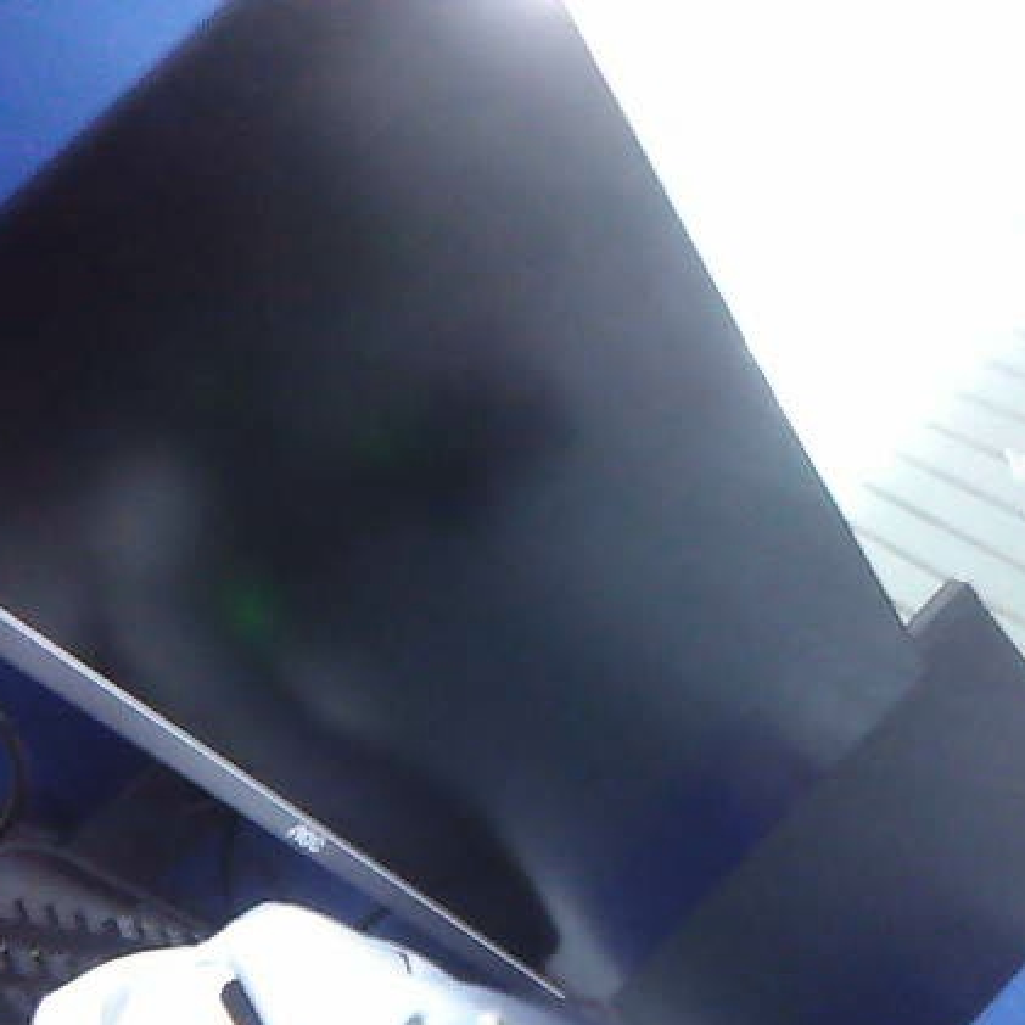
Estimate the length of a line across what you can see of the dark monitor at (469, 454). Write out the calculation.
True span ≈ 34.8 cm
Edges: (165, 726), (695, 253)
Apparent span = √((695 - 165)² + (726 - 253)²) = 710 px
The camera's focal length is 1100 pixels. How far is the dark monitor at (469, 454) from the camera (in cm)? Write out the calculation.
Depth = focal length × true span / apparent span = 1100 × 34.8 / 710 = 53.9 cm
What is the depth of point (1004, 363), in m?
1.499
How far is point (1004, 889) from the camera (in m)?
0.903
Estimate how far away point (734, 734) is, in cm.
72.4
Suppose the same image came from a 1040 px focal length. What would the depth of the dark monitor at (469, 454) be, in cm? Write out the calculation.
Depth = focal length × true span / apparent span = 1040 × 34.8 / 710 = 51.0 cm
